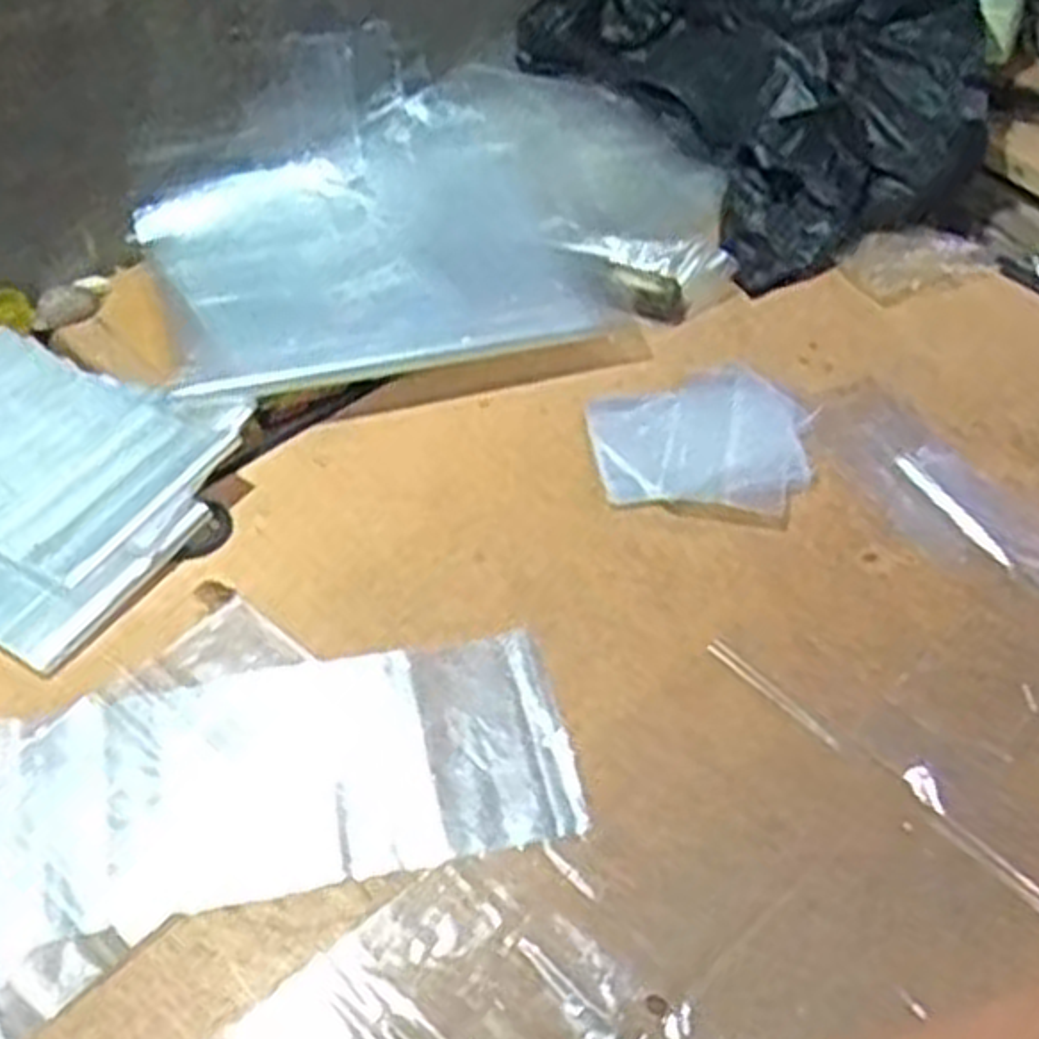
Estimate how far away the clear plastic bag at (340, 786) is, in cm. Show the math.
Endpoints: (33, 840), (556, 708)
True span ≈ 23.7 cm
Apparent span = √((556 − 33)² + (840 − 708)²) = 539 px
Focal length ≈ 1310 px
Depth = focal length × true span ÷ apparent span = 1310 × 23.7 ÷ 539 = 57.6 cm
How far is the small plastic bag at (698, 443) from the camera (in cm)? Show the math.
Endpoints: (586, 430), (804, 447)
True span ≈ 12.1 cm
Apparent span = √((804 − 586)² + (447 − 430)²) = 219 px
Depth = focal length × true span ÷ apparent span = 1310 × 12.1 ÷ 219 = 72.4 cm
